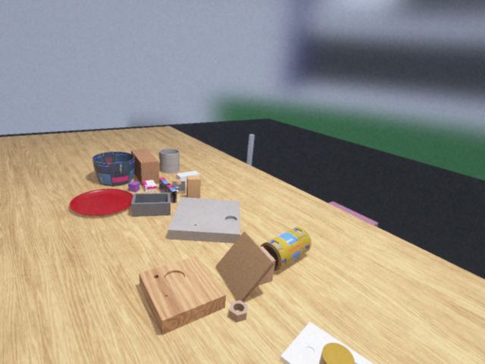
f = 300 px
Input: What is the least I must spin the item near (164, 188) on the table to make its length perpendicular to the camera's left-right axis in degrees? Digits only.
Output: 36
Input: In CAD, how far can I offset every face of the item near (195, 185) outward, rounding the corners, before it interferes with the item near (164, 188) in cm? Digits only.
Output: 3.3
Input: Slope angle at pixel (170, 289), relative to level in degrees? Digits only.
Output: 0
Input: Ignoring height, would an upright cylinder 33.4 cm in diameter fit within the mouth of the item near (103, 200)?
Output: Nope
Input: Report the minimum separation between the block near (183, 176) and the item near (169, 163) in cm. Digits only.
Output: 5.6
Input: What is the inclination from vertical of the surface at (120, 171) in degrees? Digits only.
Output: 5
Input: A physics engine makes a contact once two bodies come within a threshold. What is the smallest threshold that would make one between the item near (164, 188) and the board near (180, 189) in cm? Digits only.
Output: 1.0
